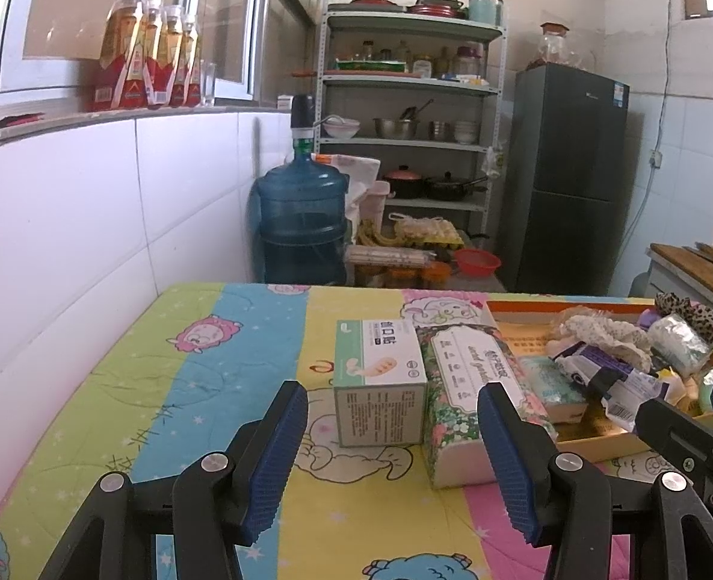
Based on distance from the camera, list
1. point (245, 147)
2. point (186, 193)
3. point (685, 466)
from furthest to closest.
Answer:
point (245, 147) → point (186, 193) → point (685, 466)

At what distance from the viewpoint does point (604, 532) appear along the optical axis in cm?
4.6

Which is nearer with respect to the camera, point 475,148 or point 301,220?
point 301,220

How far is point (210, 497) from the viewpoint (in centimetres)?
6.4

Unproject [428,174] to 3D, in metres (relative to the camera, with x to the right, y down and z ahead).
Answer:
(0.438, -0.725, 2.219)

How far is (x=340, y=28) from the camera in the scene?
1.838 m

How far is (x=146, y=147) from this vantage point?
0.462m

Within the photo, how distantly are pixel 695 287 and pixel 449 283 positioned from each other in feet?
2.809

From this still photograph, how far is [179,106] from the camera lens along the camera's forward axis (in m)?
0.533

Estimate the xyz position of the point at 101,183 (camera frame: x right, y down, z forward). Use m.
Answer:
(-0.323, -0.131, 0.371)

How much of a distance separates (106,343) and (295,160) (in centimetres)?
77.4

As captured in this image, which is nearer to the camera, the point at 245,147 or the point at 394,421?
the point at 394,421

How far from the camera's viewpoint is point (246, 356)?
1.243 ft

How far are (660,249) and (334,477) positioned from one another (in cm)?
137.1

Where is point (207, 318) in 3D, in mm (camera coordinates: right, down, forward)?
(-191, 36, 446)

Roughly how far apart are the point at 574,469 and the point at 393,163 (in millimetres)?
2289

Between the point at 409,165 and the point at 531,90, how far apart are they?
88.3 cm

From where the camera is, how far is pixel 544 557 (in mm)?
172

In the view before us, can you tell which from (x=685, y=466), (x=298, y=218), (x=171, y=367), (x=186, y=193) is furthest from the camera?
(x=298, y=218)

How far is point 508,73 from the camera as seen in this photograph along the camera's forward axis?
1.957 meters

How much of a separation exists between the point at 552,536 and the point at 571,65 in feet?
8.171

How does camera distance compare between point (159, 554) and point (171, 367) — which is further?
point (171, 367)

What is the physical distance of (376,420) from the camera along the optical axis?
0.848 ft
